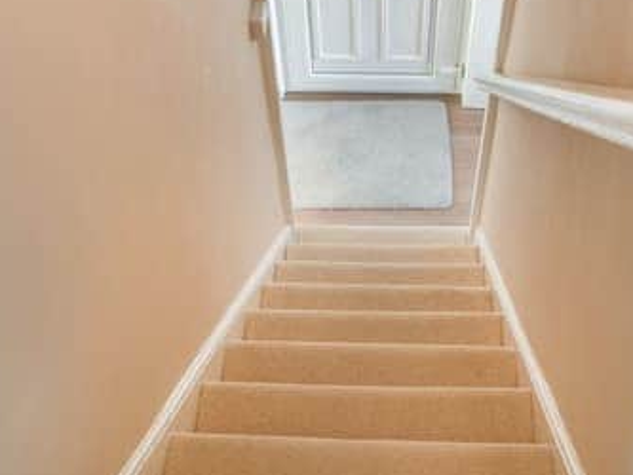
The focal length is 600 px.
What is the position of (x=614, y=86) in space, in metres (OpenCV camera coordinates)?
(0.59, -0.30, 1.11)

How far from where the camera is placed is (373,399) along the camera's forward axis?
171 centimetres

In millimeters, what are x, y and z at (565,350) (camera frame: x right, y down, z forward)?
(589, 262, 1403)

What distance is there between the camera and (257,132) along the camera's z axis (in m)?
2.54

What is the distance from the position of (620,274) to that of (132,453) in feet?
3.51

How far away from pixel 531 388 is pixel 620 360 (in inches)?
26.3

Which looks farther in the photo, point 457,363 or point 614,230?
point 457,363

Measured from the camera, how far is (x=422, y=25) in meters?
3.98

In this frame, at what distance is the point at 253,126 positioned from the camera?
247 cm

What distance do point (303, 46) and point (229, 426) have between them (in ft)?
10.2

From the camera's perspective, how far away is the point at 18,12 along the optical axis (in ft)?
2.79

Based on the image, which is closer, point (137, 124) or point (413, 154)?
point (137, 124)

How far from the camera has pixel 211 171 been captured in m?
1.90

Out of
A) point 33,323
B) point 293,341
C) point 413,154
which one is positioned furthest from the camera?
point 413,154

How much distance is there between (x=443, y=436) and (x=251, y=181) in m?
1.26

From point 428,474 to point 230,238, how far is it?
106 centimetres

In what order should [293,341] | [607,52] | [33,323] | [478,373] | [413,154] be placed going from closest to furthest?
1. [33,323]
2. [607,52]
3. [478,373]
4. [293,341]
5. [413,154]

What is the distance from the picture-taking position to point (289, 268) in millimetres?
2897

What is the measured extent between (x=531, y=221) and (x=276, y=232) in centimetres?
144

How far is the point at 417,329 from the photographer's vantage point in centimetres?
218

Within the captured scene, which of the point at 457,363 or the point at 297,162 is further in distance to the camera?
the point at 297,162

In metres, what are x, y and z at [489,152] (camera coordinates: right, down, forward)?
(0.82, -0.40, 2.75)

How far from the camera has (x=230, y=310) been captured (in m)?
2.13
